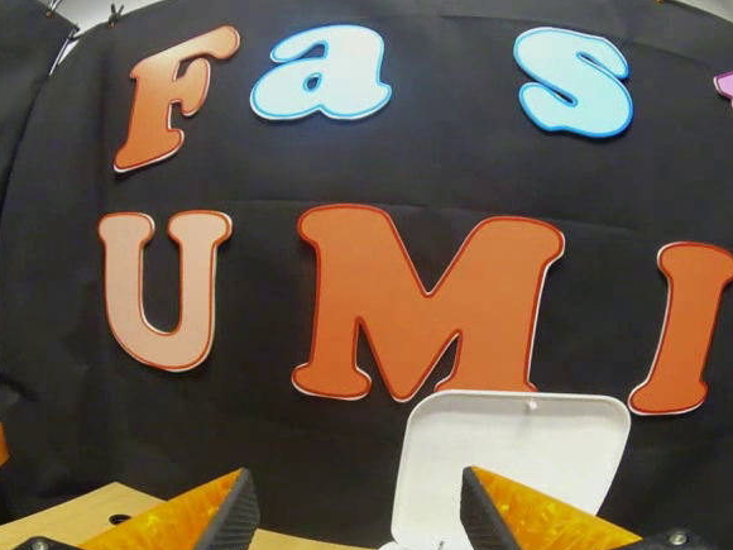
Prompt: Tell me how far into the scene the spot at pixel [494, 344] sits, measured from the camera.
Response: 0.50 m or so.

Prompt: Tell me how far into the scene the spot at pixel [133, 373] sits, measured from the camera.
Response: 0.63 m or so.

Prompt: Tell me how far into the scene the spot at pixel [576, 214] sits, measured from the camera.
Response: 0.48 m or so.

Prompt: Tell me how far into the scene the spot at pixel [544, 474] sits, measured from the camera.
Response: 0.27 m or so.

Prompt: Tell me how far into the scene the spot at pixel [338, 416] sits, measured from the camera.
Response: 0.56 m or so.

